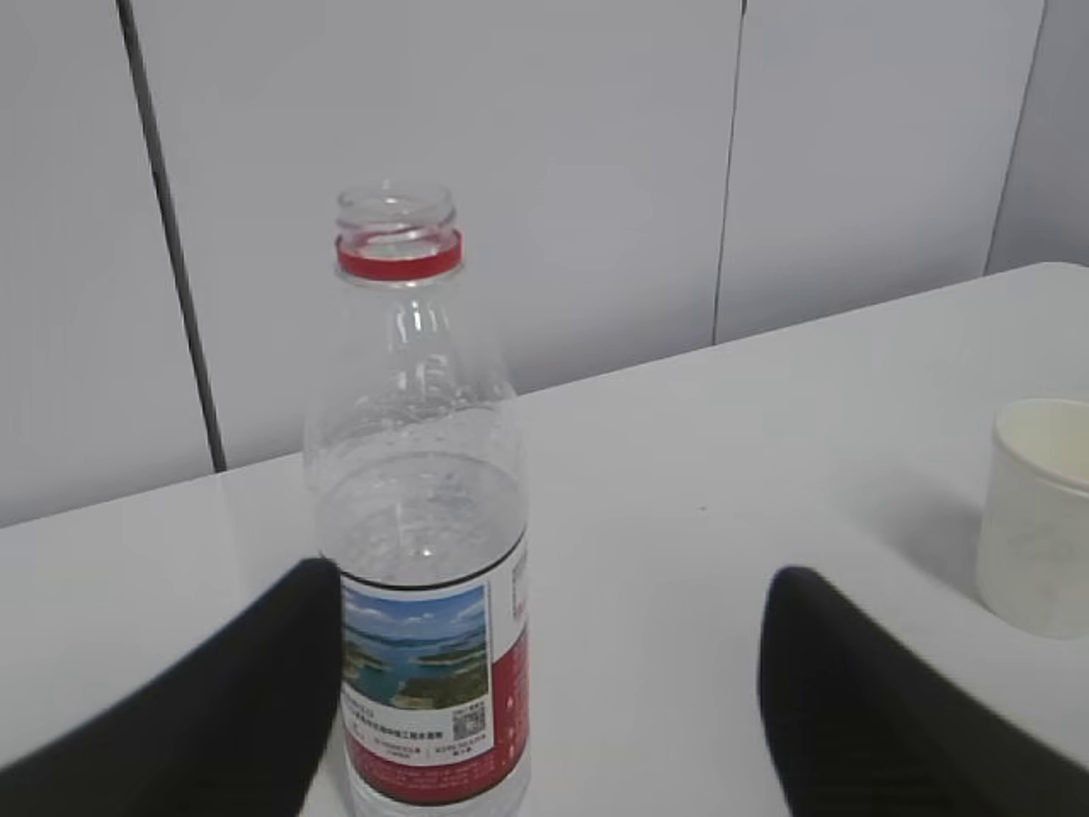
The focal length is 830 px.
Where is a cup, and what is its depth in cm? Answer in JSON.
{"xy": [1037, 518], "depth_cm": 35.6}
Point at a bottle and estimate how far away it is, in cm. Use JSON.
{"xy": [416, 562], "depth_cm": 22.2}
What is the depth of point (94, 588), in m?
0.415
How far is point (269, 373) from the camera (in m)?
0.504
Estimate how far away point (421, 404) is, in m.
0.223
